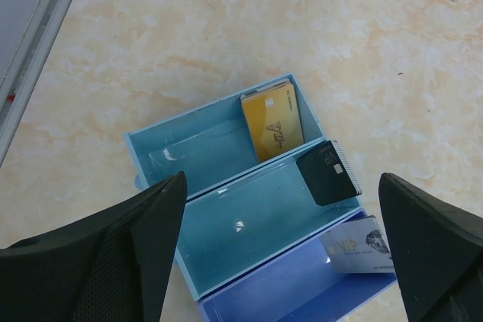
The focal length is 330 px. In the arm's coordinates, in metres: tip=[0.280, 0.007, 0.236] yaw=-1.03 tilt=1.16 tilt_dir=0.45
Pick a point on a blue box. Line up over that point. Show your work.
Blue box: at (295, 291)
Going straight down, the gripper lands at: (242, 212)
Gap right in the picture ≈ 0.059 m
Gap up in the picture ≈ -0.080 m
Picture right, in the arm's axes = (cos(yaw), sin(yaw)) = (cos(-1.03), sin(-1.03)) = (0.515, -0.857)
Picture up, in the arm's axes = (-sin(yaw), cos(yaw)) = (0.857, 0.515)
Move = gap right × picture right + gap up × picture up = 0.059 × (0.515, -0.857) + (-0.080) × (0.857, 0.515) = (-0.038, -0.092) m
New position = tip + move = (0.280, 0.007) + (-0.038, -0.092) = (0.242, -0.085) m
Distance to move = √((-0.038)² + (-0.092)²) = 0.100 m
Already lined up (within 0.02 m)? 0.100 ≥ 0.02, so no
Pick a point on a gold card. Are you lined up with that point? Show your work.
Gold card: at (270, 108)
Going straight down, the gripper lands at: (242, 212)
Gap right in the picture ≈ 0.020 m
Gap up in the picture ≈ 0.097 m
Picture right, in the arm's axes = (cos(yaw), sin(yaw)) = (cos(-1.03), sin(-1.03)) = (0.515, -0.857)
Picture up, in the arm's axes = (-sin(yaw), cos(yaw)) = (0.857, 0.515)
Move = gap right × picture right + gap up × picture up = 0.020 × (0.515, -0.857) + 0.097 × (0.857, 0.515) = (0.093, 0.033) m
New position = tip + move = (0.280, 0.007) + (0.093, 0.033) = (0.373, 0.040) m
Distance to move = √(0.093² + 0.033²) = 0.099 m
Lined up (within 0.02 m)? 0.099 ≥ 0.02, so no
